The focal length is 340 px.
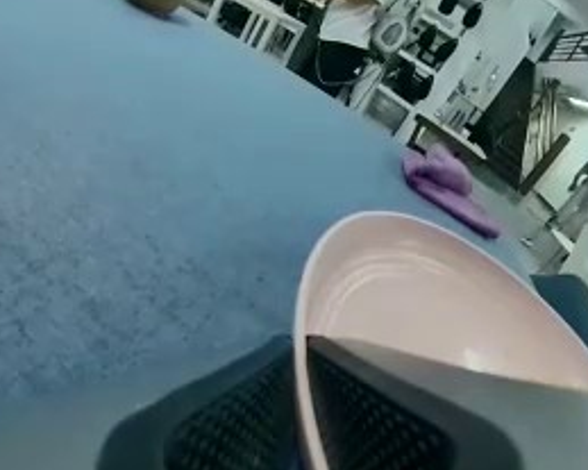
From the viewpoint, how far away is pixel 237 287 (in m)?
0.15

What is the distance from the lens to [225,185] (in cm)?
20.5

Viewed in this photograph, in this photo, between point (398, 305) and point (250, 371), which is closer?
point (250, 371)

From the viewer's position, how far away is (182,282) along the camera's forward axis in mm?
139

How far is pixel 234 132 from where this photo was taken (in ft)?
0.87

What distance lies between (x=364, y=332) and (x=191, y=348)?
82 millimetres

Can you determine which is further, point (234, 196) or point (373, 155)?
point (373, 155)

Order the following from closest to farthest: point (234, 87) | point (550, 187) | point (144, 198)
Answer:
point (144, 198) → point (234, 87) → point (550, 187)

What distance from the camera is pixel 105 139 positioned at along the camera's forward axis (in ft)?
0.57

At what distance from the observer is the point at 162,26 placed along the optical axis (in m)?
0.39

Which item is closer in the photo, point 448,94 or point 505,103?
point 448,94

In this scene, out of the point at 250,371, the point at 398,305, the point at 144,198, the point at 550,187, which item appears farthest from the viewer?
the point at 550,187

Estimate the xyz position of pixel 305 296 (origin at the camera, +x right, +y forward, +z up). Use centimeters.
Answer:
(0.4, 12.8, -2.3)

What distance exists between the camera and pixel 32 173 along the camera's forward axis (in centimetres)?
13.0

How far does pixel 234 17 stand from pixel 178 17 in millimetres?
3256

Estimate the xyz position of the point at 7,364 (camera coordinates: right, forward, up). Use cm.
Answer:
(-8.1, 8.1, -4.1)

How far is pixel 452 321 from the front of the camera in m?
0.20

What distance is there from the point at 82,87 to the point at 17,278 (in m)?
0.16

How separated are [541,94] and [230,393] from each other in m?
5.13

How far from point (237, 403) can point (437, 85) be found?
345.0 cm

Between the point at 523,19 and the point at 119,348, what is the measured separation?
4.98 metres

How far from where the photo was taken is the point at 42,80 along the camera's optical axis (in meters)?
0.18

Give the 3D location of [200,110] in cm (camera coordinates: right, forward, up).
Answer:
(-7.8, 26.4, 10.2)
